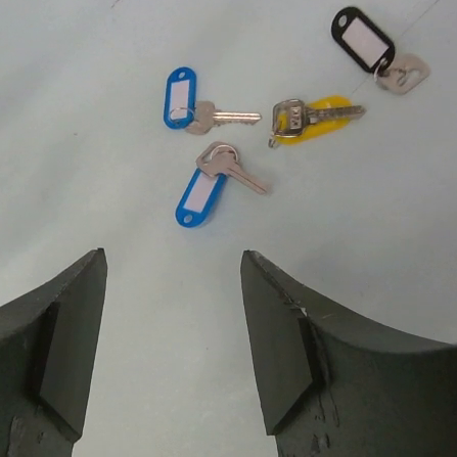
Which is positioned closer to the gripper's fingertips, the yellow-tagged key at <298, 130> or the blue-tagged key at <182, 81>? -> the yellow-tagged key
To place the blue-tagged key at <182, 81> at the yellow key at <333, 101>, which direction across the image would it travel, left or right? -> right
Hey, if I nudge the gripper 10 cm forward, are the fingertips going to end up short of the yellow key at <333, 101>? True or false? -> true
